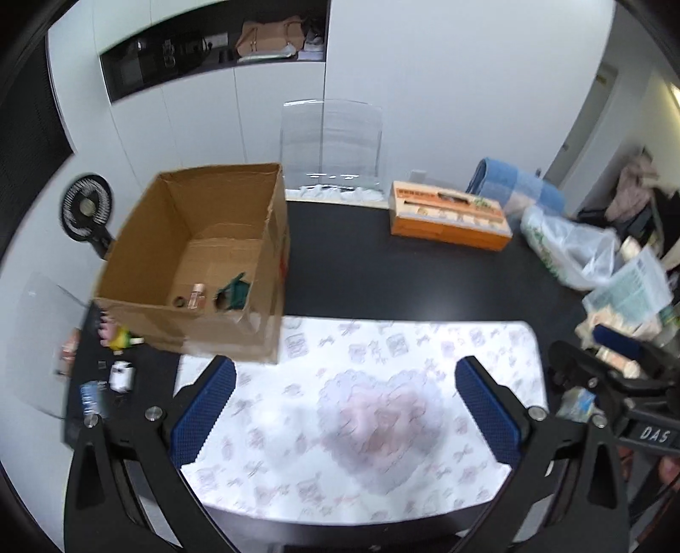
At what distance from the camera does the spot at pixel 145,371 appear? Give it in mm. Digits only.
405
Tell me if the spot at pixel 368,461 is beyond 200mm from the camera.
yes
depth of the spot at pixel 427,281
Give it in mm. Digits only.
580
From where the camera sits, does the spot at pixel 236,464 lie nearer than the spot at pixel 295,175?
yes
